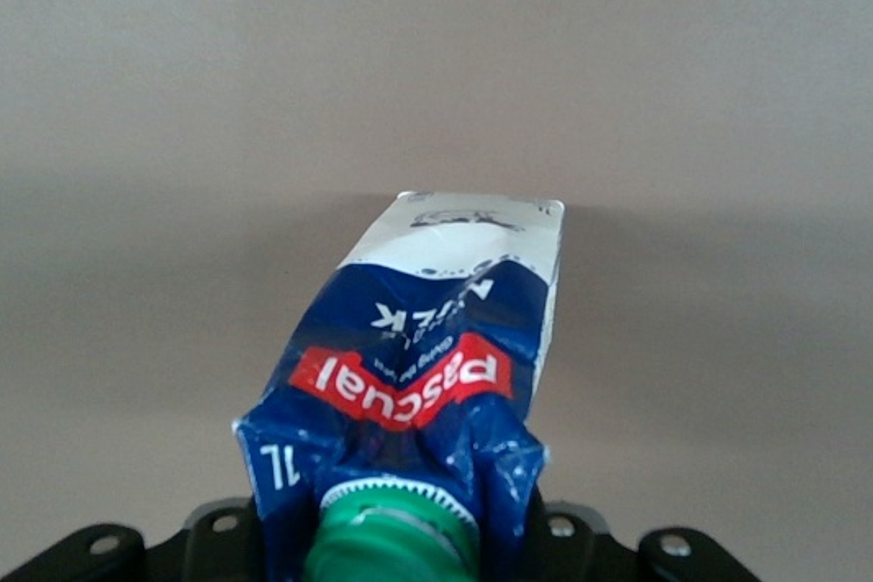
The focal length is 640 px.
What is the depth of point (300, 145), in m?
0.341
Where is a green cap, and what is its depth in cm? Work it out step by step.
Pixel: (390, 564)
Opposite edges: (307, 559), (477, 559)
Size in the image = 477 - 307 = 170 px
True size ≈ 2.9 cm
Depth = focal length · true size / size in the image = 640 · 2.9 / 170 = 10.9 cm
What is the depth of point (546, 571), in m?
0.101
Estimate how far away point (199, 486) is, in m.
0.391
